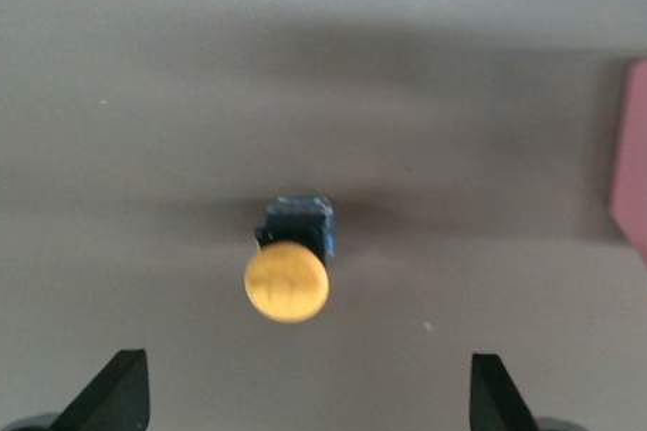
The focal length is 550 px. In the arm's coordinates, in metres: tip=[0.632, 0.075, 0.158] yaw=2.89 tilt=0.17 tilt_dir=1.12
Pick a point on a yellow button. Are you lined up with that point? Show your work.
Yellow button: pixel (285, 278)
Spot straight below the gripper: (339, 192)
Offset right in the picture ≈ -0.022 m
Offset up in the picture ≈ -0.016 m
Picture right, in the arm's axes = (cos(yaw), sin(yaw)) = (cos(2.89), sin(2.89)) = (-0.969, 0.249)
Picture up, in the arm's axes = (-sin(yaw), cos(yaw)) = (-0.249, -0.969)
Move = offset right * picture right + offset up * picture up = -0.022 * (-0.969, 0.249) + (-0.016) * (-0.249, -0.969) = (0.025, 0.010) m
Goal = tip + move = (0.632, 0.075) + (0.025, 0.010) = (0.657, 0.085) m
Length of the move = sqrt(0.025^2 + 0.010^2) = 0.027 m
Lined up (within 0.02 m)? 0.027 >= 0.02, so no
